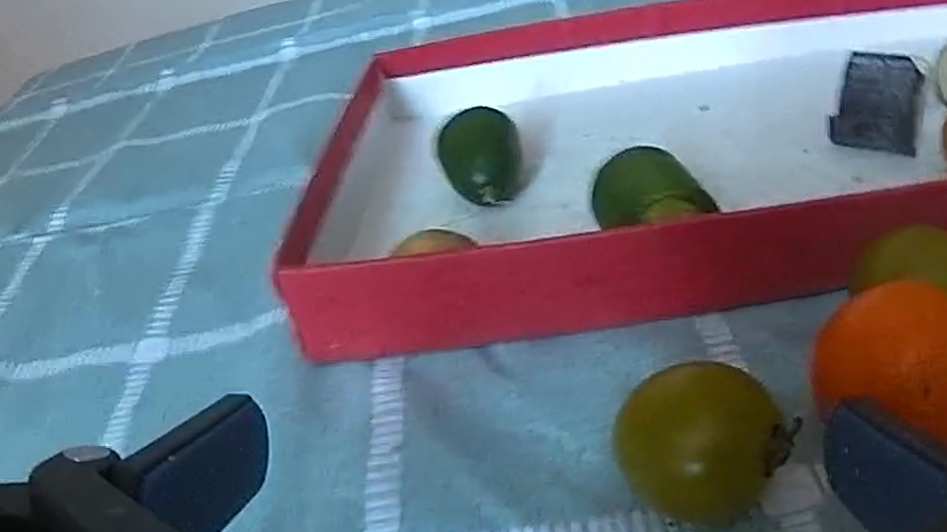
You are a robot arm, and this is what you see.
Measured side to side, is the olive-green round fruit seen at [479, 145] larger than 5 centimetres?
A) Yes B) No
B
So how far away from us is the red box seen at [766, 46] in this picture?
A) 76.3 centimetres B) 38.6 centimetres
B
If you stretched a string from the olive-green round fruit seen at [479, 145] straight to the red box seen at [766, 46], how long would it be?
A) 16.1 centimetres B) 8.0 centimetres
A
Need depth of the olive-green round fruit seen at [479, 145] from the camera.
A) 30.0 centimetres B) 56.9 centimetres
A
